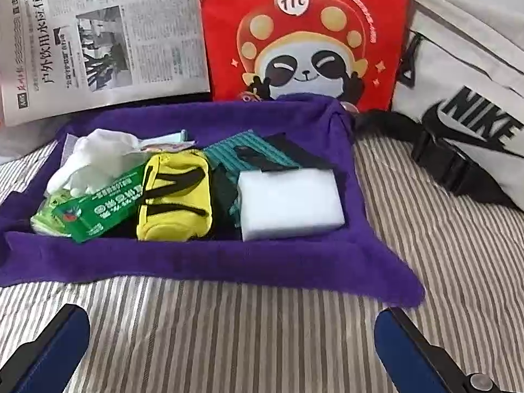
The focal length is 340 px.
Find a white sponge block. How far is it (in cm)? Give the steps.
Pixel: (294, 203)
Edges: (240, 206), (340, 199)
Size in pixels = sqrt((340 - 240)**2 + (206 - 199)**2) = 100 px
True size ~ 8.2 cm
Distance from the camera = focal length * true size / size in pixels = 340 * 8.2 / 100 = 27.9 cm
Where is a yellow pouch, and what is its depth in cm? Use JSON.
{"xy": [175, 198], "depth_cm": 28.3}
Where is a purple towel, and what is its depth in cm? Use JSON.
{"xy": [348, 259], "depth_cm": 23.5}
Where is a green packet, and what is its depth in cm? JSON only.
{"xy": [96, 212], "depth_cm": 28.9}
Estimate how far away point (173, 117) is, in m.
0.39
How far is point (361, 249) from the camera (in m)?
0.23
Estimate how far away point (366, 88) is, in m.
0.36
